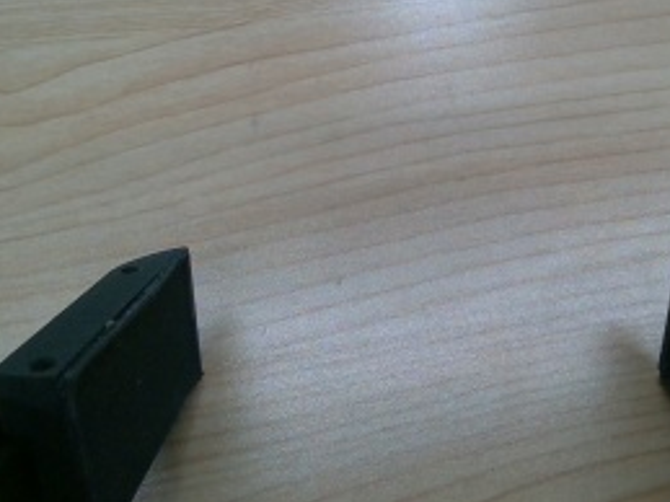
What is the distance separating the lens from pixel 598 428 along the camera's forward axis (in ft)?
0.302

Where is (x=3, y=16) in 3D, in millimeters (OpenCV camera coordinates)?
(-83, -59, 148)

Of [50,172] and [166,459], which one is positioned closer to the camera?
[166,459]

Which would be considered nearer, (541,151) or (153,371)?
(153,371)

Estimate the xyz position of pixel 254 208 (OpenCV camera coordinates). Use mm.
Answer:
(-16, -9, 117)

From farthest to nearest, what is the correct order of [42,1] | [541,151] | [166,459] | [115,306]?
[42,1]
[541,151]
[166,459]
[115,306]

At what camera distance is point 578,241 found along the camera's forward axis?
10.8cm

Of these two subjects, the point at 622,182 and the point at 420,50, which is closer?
the point at 622,182

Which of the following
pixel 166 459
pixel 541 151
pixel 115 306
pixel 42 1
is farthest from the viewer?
pixel 42 1

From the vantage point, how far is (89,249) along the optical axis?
0.377 ft

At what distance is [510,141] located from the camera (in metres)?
0.120

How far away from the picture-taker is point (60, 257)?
11.5 centimetres

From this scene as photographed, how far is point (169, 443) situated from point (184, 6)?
0.353 feet

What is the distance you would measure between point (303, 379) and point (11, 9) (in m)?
0.124

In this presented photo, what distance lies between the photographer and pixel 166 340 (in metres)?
0.081

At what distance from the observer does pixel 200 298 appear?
0.109m

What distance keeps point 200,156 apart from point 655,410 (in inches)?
4.01

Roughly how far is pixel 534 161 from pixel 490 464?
0.063 metres

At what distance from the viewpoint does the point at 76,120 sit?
131mm

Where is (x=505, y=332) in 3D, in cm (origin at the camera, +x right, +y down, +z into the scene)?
(3.1, 1.5, 10.1)

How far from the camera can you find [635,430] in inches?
3.59

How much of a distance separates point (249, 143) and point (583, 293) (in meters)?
0.076

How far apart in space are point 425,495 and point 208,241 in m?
0.062
